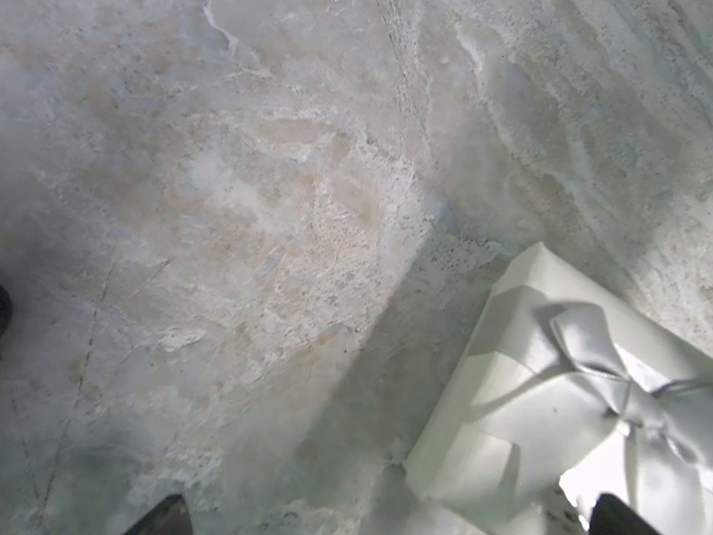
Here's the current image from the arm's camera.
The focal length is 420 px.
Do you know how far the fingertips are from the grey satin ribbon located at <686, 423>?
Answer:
7.6cm
